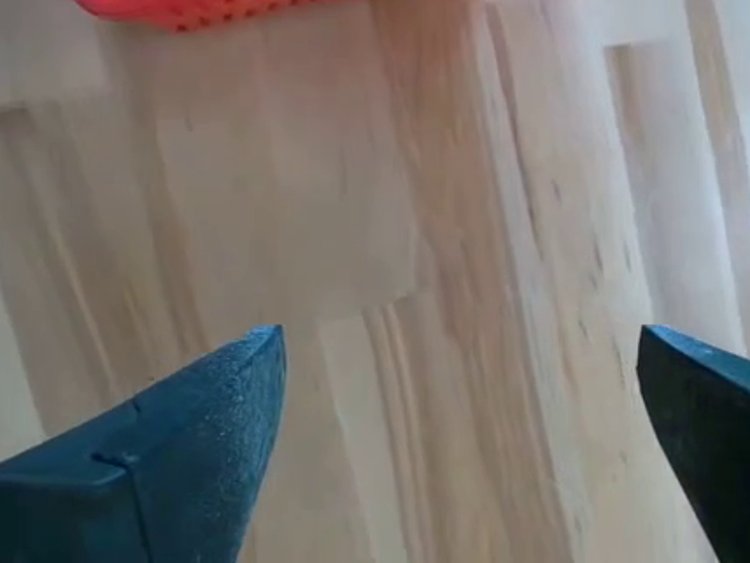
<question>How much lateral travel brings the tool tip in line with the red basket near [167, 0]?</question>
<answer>6.9 centimetres left</answer>
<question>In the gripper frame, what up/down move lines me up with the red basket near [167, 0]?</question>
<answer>6.4 centimetres up</answer>
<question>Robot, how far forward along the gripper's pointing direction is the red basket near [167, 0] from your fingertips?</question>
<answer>5.0 centimetres</answer>
